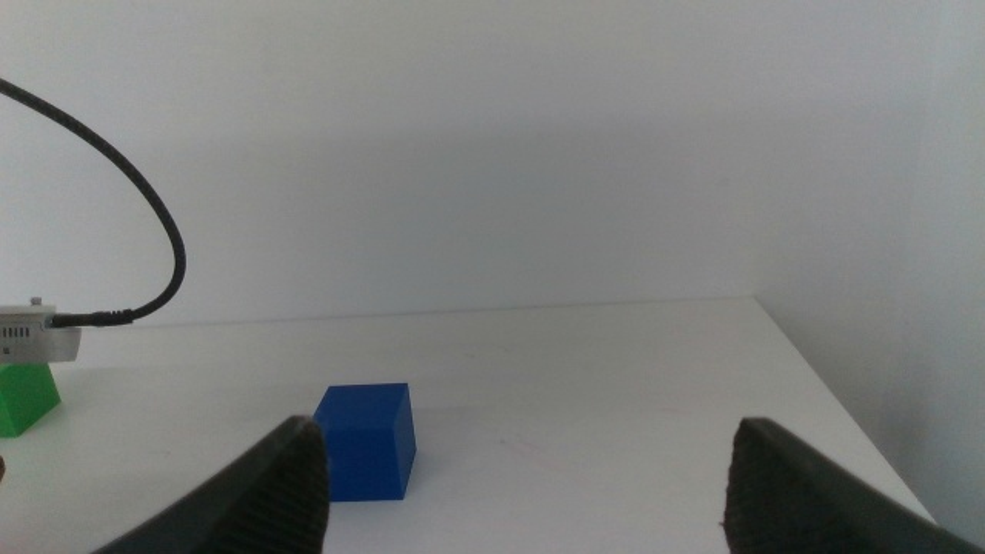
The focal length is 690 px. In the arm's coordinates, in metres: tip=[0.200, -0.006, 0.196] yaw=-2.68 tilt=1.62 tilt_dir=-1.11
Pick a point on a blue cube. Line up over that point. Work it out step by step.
Blue cube: at (367, 440)
Spot straight below the gripper: below the picture
Gap right in the picture: about -0.089 m
Gap up in the picture: about 0.244 m
Picture right, in the arm's axes = (cos(yaw), sin(yaw)) = (cos(-2.68), sin(-2.68)) = (-0.895, -0.445)
Picture up, in the arm's axes = (-sin(yaw), cos(yaw)) = (0.445, -0.895)
Move = gap right * picture right + gap up * picture up = -0.089 * (-0.895, -0.445) + 0.244 * (0.445, -0.895) = (0.188, -0.179) m
New position = tip + move = (0.200, -0.006) + (0.188, -0.179) = (0.388, -0.185) m
Length of the move = sqrt(0.188^2 + (-0.179)^2) = 0.260 m
Lined up already (within 0.02 m)? 0.260 >= 0.02, so no
